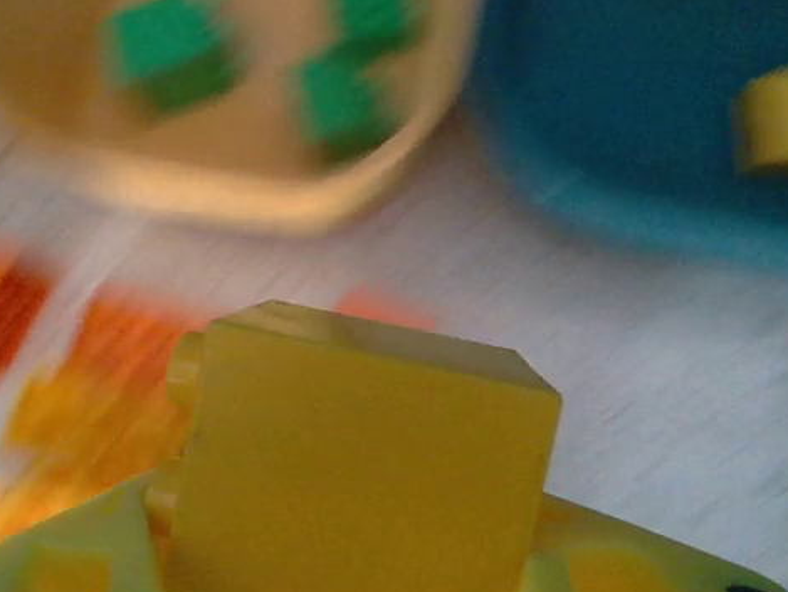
If the green brick seen at (378, 12) gets picked up only if it is not farther from the camera than the large yellow brick seen at (367, 458), does the green brick seen at (378, 12) get picked up? -> No.
To push the green lego seen at (172, 42) out of the shot without it ever being centred, should the camera turn right or left? -> Right.
If a pan meant to centre the dark teal tray seen at (609, 76) went the right way but far too far, which edge of the view would the dark teal tray seen at (609, 76) drift toward, left or right? -> Left.
Were the green brick seen at (378, 12) swapped with the green lego seen at (172, 42), would the green brick seen at (378, 12) move toward the left side of the frame? -> Yes.
With fake shallow focus locked on the nearest part of the scene, which of the large yellow brick seen at (367, 458) or the green lego seen at (172, 42) would look crisper? -> The large yellow brick.
